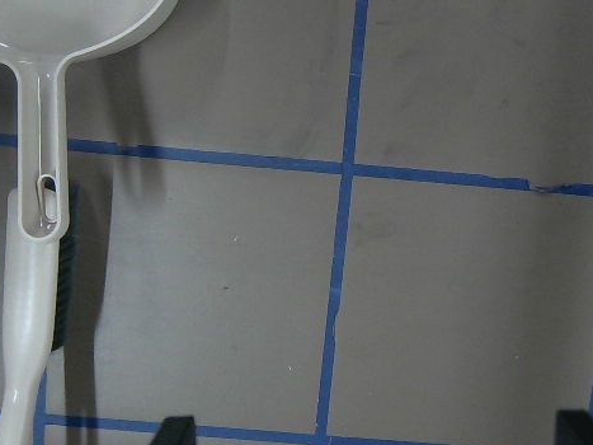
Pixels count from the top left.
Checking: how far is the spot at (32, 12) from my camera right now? The camera is 18.8 in from the spot at (32, 12).
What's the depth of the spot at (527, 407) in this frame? It's about 19.8 in away.
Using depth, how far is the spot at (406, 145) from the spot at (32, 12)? Just about 12.5 in.
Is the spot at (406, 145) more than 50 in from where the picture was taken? No
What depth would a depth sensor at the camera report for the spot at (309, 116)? Around 18.9 in.
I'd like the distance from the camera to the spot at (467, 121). Close to 18.7 in.
